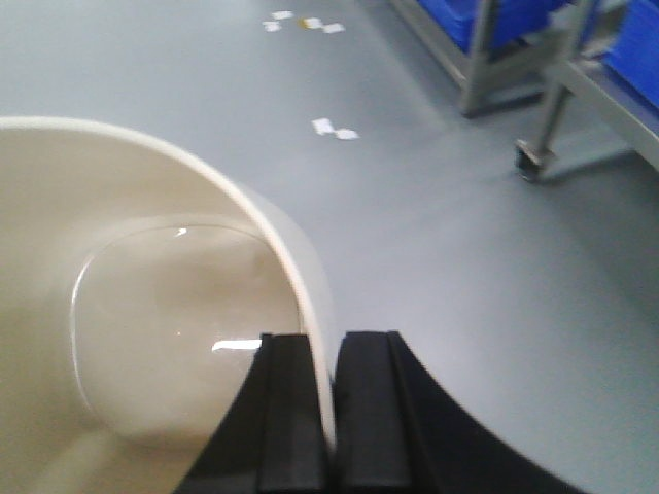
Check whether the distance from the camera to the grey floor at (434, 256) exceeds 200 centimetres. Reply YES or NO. NO.
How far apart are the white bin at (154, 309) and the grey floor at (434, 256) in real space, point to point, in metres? Around 1.113 metres.
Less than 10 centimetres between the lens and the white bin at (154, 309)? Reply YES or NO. NO.
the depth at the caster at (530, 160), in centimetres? Roughly 138.9 centimetres from the viewpoint.
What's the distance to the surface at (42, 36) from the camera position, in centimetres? Somewhere near 219.3 centimetres.
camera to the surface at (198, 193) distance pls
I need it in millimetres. Maybe 180 millimetres.
